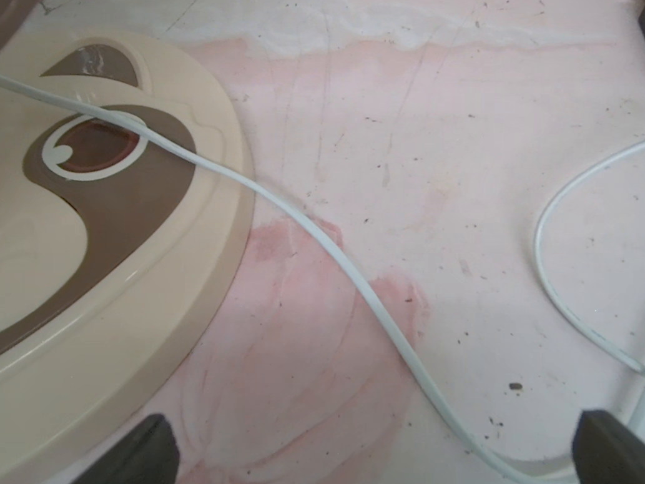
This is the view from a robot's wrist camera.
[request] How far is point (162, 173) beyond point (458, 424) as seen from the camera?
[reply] 0.036 metres
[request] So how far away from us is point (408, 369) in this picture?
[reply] 0.163 metres
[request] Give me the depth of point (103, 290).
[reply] 0.165 metres
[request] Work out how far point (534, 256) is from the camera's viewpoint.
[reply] 0.174 metres
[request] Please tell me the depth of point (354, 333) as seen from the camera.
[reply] 0.172 metres
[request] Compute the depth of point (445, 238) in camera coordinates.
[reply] 0.186 metres
